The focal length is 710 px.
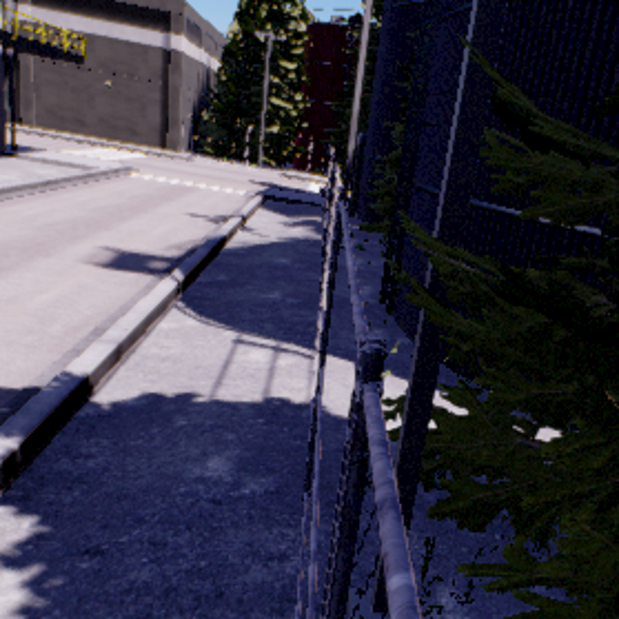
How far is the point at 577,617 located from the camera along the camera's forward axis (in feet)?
11.0

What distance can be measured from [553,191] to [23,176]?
32.4m

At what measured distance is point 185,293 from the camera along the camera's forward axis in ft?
57.2

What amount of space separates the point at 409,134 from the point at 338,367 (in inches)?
225

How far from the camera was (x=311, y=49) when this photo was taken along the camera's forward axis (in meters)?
68.9

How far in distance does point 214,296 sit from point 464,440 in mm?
12202

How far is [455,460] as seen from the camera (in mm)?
5833

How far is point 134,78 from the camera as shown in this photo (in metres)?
62.8

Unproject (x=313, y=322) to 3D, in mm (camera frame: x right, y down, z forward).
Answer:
(170, 353, 15054)

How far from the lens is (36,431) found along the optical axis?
8.24 metres

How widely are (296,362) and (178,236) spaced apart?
12880mm

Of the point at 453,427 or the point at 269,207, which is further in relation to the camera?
the point at 269,207

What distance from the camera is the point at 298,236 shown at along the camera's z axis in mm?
28289

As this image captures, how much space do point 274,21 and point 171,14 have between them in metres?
8.66

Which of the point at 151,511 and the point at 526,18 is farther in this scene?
the point at 526,18

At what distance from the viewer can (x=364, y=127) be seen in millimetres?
43417

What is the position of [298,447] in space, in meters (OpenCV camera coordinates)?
(-0.11, 1.74, 8.79)

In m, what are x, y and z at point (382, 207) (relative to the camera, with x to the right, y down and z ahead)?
(3.00, -3.76, 28.46)

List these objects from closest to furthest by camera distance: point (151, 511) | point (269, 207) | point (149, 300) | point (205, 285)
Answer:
point (151, 511) < point (149, 300) < point (205, 285) < point (269, 207)

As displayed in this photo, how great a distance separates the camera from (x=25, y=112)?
63.5 metres

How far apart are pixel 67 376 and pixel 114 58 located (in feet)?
188

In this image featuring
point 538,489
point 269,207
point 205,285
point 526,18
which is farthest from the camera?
point 269,207

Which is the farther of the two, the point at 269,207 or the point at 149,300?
the point at 269,207
